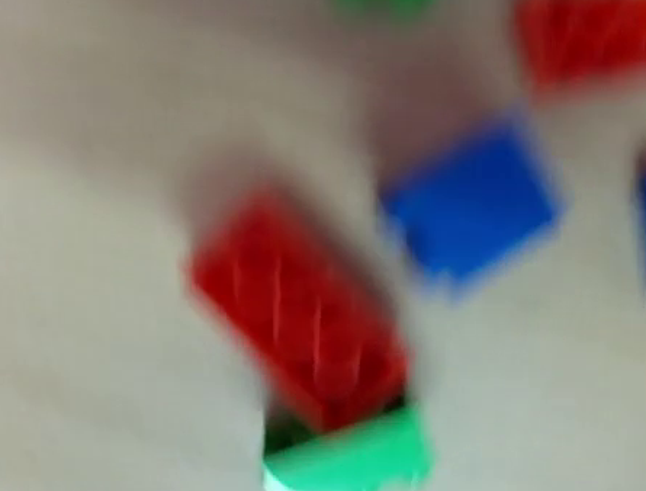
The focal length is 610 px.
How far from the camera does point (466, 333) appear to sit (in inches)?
7.46

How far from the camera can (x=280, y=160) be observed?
182 mm

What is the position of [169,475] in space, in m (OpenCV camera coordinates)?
(-0.055, 0.076, 0.193)

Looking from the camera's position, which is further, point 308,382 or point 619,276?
point 619,276

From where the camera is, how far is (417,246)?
158mm

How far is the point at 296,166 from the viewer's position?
0.182 metres

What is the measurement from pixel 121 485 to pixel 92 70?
138mm

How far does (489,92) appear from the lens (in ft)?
0.593

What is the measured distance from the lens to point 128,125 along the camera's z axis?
0.179 meters

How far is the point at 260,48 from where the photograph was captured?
178mm

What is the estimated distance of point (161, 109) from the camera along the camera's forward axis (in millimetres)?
179

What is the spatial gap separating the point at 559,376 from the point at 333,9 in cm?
14.1

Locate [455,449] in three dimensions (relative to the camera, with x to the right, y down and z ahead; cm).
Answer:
(4.4, 6.8, 19.4)

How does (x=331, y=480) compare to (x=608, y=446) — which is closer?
(x=331, y=480)

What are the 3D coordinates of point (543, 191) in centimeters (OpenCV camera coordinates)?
(5.7, -1.5, 15.3)

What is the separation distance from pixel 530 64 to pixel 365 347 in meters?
0.096

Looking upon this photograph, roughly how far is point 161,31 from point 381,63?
0.226ft

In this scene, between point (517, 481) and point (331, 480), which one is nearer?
point (331, 480)

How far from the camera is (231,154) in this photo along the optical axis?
181mm

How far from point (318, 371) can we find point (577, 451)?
0.103 meters

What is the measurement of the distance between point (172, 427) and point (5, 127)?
115 millimetres
